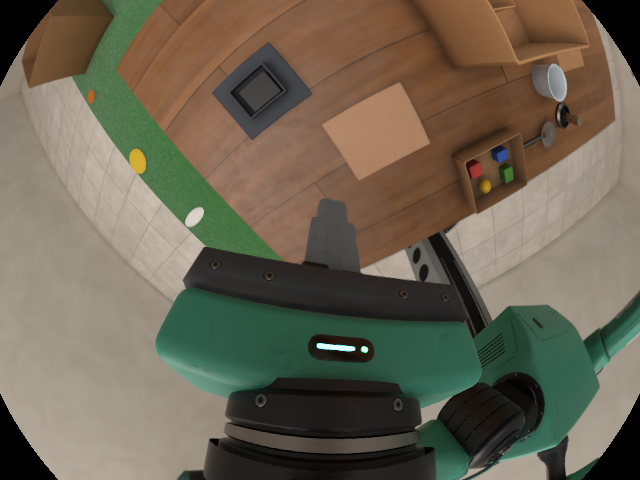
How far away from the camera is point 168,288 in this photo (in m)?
2.001

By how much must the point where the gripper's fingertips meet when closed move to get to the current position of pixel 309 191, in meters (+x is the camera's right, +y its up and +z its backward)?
(-0.028, 0.068, -0.227)

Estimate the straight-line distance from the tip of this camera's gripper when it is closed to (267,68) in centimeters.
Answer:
26.4

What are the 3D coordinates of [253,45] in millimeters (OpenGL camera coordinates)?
(-106, 309, -229)

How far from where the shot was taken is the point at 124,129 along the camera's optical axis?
934mm

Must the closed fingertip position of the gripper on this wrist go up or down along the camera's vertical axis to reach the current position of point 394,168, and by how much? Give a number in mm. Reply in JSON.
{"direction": "up", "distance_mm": 105}

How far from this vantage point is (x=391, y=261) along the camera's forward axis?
1556 mm

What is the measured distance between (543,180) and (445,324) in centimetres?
204.2

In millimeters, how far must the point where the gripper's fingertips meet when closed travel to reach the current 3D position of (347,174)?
227

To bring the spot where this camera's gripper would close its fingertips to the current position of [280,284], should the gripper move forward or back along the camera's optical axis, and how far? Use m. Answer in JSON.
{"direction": "back", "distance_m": 0.093}

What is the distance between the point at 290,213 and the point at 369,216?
0.516ft

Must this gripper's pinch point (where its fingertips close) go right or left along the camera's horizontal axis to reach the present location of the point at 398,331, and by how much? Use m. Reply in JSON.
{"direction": "right", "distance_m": 0.017}

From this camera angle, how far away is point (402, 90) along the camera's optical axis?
0.265m

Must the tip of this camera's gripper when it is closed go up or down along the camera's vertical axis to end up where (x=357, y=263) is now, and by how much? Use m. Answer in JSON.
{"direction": "down", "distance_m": 0.034}

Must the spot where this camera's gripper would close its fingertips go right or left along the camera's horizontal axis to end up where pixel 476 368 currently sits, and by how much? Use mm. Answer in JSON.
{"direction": "right", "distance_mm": 46}

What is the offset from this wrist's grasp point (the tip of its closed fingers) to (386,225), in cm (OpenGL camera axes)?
(12.9, 0.7, -26.4)

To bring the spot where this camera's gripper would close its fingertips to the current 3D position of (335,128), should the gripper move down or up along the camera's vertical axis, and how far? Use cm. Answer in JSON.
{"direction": "up", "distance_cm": 15.8}

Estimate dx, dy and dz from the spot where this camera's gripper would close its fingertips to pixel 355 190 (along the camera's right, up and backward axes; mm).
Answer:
(57, 69, -221)

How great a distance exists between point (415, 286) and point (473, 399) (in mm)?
277

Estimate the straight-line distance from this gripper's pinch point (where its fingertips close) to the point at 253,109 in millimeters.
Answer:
250
